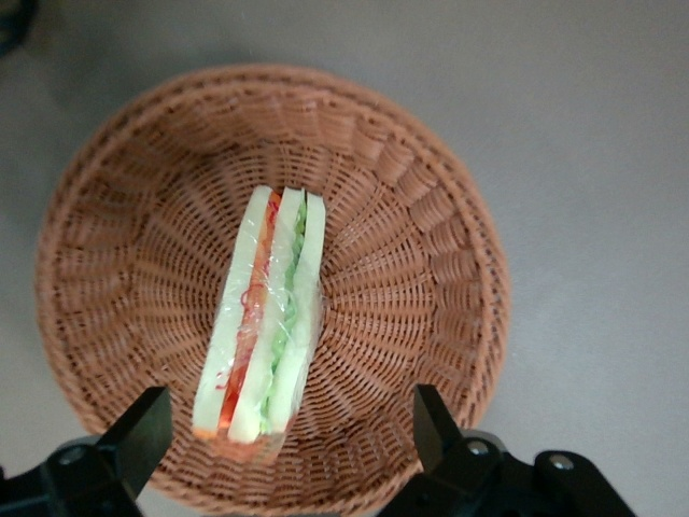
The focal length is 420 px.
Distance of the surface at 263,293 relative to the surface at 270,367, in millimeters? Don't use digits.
thirty-nine millimetres
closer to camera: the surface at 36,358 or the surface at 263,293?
the surface at 263,293
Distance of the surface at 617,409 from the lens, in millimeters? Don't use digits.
three hundred ten millimetres
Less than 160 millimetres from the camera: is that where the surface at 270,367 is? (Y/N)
N
